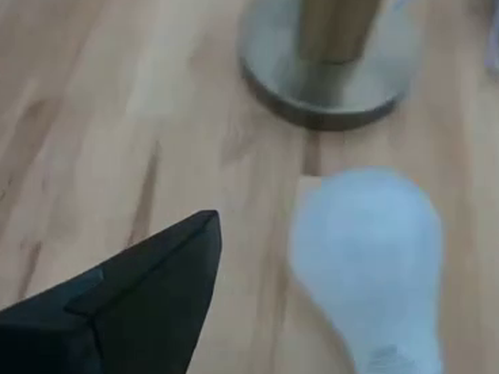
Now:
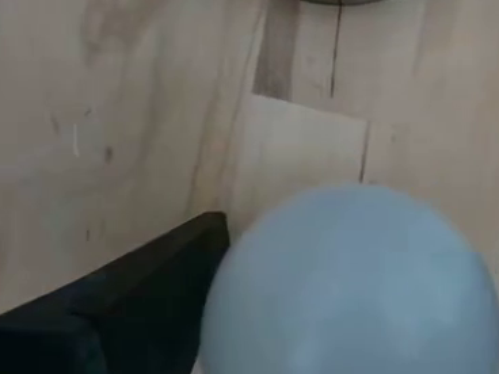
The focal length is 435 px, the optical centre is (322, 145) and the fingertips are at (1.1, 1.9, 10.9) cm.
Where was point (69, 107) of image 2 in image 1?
[213, 191]
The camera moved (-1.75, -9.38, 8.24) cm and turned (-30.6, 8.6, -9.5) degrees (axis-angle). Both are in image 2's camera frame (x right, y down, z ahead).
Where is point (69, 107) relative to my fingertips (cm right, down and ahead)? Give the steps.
In image 1: (213, 191)
Lens distortion: small
Without the rotation = (213, 191) rotated by (30.6, -8.6, 9.5) degrees = (137, -87)
Parallax in y = -87 − 107 = -194 px
Pixels from centre = -87 − 145 = -232 px
Depth = (focal length × move down − pixels from centre × move ahead) ÷ parallax = (435 × (-9.38) − (-232) × 8.24) ÷ (-194) = (-4080.3 − (-1911.68)) ÷ (-194) = -2168.62 ÷ (-194) = 11.2 cm
Right of the camera = (x − centre x) × depth ÷ focal length = (69 − 322) × 11.2 ÷ 435 = -6.5 cm
Down from the camera = (y − centre y) × depth ÷ focal length = (107 − 145) × 11.2 ÷ 435 = -1.0 cm
From the fingertips = (right, down, depth) − fingertips = (-6.5, -1.0, 11.2) − (1.1, 1.9, 10.9) = (-7.6, -2.9, 0.3) cm
Would closing now pinch that exact spot? no
